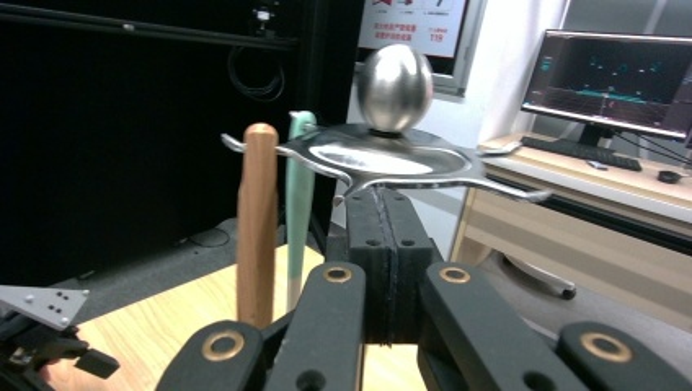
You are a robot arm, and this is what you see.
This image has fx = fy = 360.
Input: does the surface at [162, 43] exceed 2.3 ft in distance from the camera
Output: yes
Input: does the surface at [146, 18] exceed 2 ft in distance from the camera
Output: yes
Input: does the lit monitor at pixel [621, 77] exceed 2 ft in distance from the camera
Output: yes
